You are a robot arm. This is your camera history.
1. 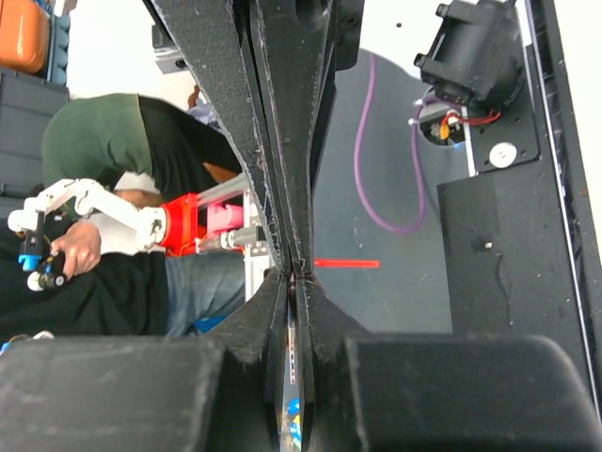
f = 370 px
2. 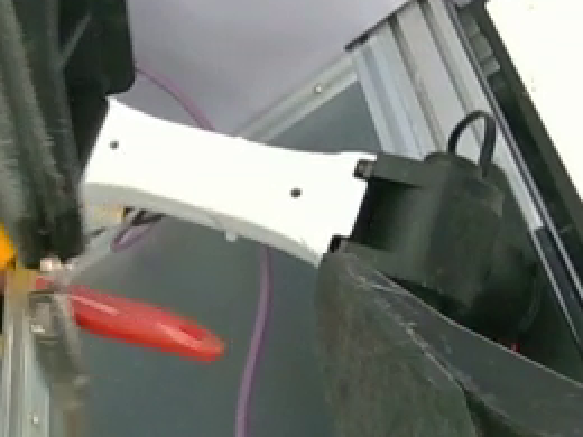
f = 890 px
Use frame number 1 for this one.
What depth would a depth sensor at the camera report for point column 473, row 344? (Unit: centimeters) 3.3 centimeters
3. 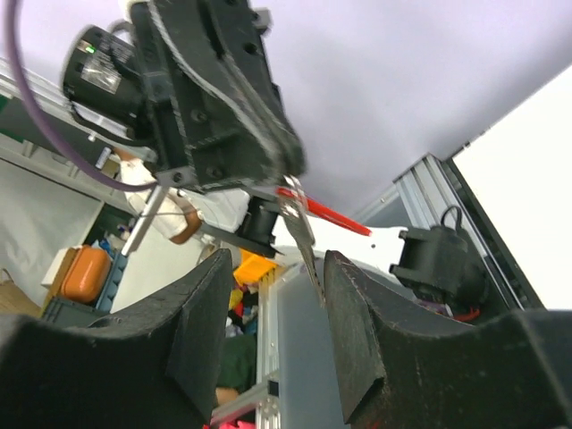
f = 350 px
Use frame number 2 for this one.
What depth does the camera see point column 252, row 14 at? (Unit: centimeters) 73.4 centimeters
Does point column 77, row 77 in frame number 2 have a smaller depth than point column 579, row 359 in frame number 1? yes
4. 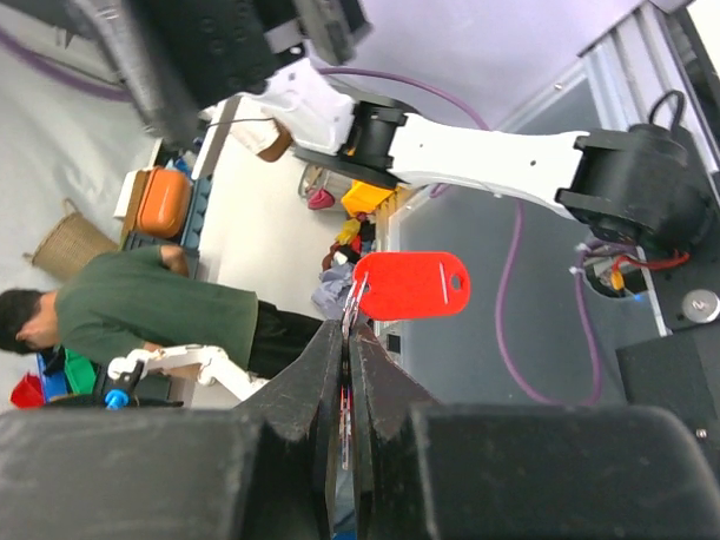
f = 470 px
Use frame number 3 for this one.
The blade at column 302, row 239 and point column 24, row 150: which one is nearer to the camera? the blade at column 302, row 239
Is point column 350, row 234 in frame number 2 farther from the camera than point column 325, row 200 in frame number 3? no
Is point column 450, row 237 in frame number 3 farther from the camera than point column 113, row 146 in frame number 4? no
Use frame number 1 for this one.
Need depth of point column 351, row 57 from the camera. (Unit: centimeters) 14.9 centimeters
